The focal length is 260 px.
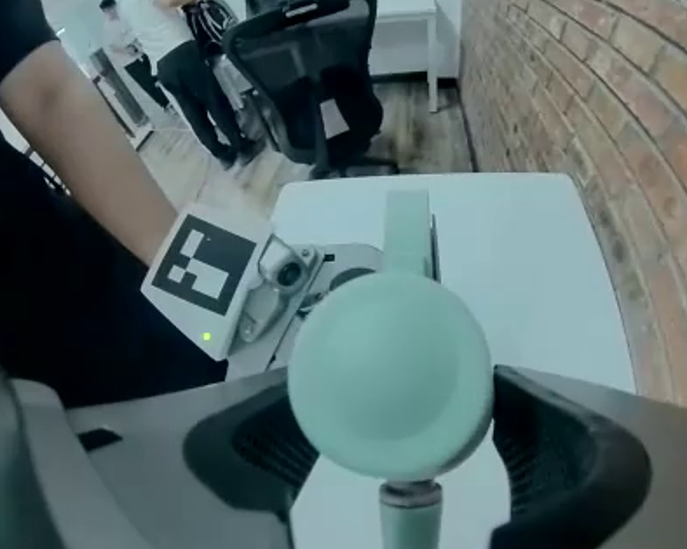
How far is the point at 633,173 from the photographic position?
19.9 centimetres

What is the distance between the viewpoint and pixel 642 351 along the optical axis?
20.4 cm

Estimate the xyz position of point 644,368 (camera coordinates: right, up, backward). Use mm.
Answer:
(378, -144, -199)

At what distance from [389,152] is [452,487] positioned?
1659mm

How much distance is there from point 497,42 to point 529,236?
2.927 feet

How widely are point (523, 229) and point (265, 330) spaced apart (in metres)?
0.40

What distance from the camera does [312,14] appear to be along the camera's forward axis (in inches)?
23.70

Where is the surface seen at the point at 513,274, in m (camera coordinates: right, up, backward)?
(0.249, -0.005, -0.337)

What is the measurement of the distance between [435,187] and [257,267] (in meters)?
0.38

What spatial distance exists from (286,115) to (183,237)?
101.0 cm

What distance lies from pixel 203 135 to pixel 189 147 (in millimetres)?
785

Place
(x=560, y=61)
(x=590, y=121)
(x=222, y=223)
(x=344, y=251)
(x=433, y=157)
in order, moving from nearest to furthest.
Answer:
(x=222, y=223)
(x=344, y=251)
(x=590, y=121)
(x=560, y=61)
(x=433, y=157)

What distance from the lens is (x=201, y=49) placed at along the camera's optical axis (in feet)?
4.15

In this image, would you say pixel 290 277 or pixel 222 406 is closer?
pixel 222 406

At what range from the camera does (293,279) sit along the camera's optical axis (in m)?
0.19

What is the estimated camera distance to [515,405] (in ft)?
0.21

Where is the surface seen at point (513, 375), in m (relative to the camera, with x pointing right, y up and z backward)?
(0.051, -0.033, -0.069)

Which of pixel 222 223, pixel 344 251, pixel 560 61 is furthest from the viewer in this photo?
pixel 560 61

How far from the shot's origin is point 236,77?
195.0 cm

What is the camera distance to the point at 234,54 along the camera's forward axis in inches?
25.89

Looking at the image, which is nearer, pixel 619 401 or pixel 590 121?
pixel 619 401

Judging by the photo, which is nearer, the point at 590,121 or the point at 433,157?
the point at 590,121

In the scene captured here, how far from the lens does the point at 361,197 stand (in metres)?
0.48
